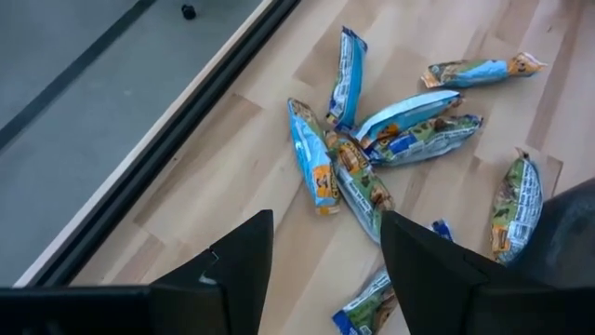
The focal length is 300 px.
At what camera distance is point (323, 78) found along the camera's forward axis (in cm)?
35.1

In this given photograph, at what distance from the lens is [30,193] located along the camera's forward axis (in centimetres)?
116.4

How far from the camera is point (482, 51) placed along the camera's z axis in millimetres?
370

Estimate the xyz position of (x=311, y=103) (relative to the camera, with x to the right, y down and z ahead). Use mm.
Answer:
(13, -75, 340)

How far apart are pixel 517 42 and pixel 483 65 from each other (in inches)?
3.73

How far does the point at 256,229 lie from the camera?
8.8 cm

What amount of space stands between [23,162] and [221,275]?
159.4 centimetres

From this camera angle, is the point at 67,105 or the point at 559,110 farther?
the point at 67,105

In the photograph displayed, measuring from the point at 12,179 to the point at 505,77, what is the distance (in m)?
1.618

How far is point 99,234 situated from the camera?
0.277 metres

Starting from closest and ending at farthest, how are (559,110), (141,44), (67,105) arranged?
(559,110)
(67,105)
(141,44)

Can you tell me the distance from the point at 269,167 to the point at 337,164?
7.1 cm

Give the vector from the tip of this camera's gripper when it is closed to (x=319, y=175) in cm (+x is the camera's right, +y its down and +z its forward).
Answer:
(0.8, -1.4, 17.2)

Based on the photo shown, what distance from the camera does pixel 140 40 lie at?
1.419 m

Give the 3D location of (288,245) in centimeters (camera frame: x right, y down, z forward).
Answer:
(-1.1, 7.1, 28.6)

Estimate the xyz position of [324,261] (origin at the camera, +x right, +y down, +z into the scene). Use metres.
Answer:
(0.023, 0.085, 0.282)

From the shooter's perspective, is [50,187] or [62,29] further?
[62,29]

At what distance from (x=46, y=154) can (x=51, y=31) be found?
66.3 centimetres

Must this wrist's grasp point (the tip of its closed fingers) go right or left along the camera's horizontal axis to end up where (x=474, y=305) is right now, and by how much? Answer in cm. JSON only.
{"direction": "right", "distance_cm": 2.3}

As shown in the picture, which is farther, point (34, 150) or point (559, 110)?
point (34, 150)

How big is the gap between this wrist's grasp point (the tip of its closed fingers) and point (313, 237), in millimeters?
185

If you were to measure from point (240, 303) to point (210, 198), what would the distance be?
0.244 meters

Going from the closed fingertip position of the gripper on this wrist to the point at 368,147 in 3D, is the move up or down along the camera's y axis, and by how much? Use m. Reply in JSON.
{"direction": "up", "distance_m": 0.043}

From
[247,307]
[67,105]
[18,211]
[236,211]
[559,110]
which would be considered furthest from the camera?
[67,105]

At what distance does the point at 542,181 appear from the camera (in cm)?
31.3

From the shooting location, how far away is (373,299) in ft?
0.819

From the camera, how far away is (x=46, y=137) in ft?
4.098
